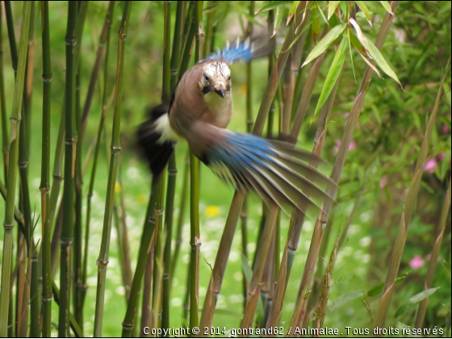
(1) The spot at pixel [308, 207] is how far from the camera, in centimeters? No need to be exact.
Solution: 91 cm.
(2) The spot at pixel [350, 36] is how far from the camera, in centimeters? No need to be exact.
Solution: 95 cm.
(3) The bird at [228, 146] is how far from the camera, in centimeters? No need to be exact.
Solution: 99 cm.
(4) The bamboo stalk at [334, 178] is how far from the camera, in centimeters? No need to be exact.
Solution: 107 cm.
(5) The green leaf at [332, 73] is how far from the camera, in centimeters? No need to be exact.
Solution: 96 cm.
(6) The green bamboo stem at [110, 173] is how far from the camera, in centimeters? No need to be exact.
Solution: 113 cm.
